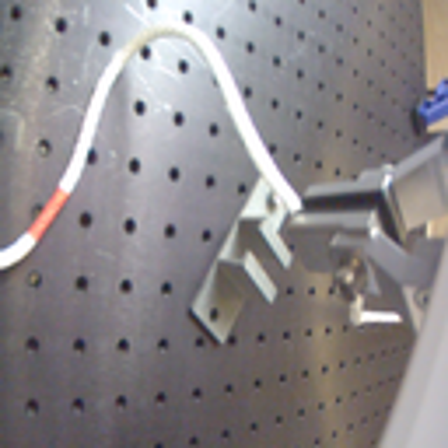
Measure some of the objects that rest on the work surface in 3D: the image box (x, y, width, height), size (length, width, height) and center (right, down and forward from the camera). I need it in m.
- gray metal bracket: [192, 178, 102, 165], [0.080, 0.037, 0.029], [0.019, 0.019, 0.223] m

